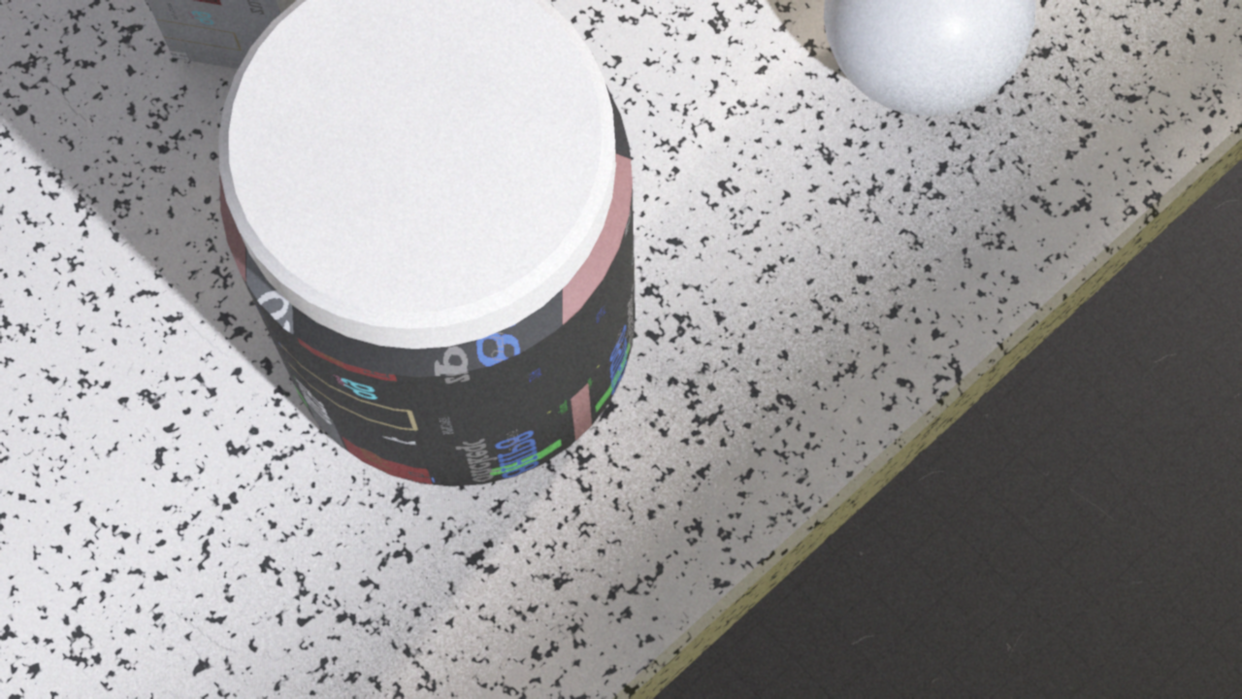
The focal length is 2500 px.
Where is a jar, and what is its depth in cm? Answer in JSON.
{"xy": [435, 228], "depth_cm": 41.1}
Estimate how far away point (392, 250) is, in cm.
41.0
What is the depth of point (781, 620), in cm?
114.5
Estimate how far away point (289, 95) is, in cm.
41.8
